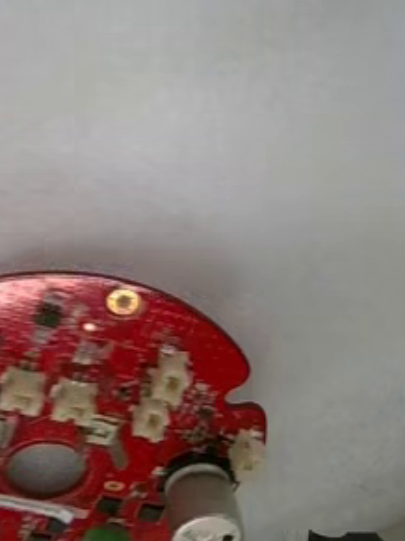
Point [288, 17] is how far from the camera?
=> 14.5 centimetres
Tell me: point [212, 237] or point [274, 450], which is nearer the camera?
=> point [212, 237]
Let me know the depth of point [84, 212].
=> 15.3 centimetres
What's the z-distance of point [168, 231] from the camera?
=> 15.9 centimetres
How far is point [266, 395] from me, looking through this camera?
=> 18.2 centimetres
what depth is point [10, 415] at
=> 15.9 centimetres
